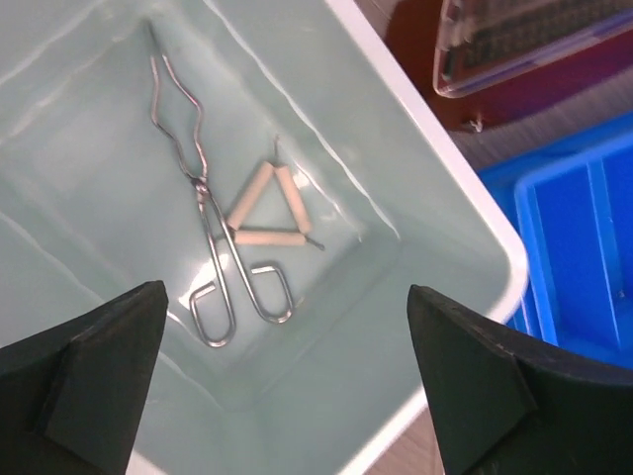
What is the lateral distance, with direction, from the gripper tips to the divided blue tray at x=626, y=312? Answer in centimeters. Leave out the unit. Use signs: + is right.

33.2

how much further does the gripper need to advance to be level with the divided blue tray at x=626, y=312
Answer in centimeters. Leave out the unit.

12.9

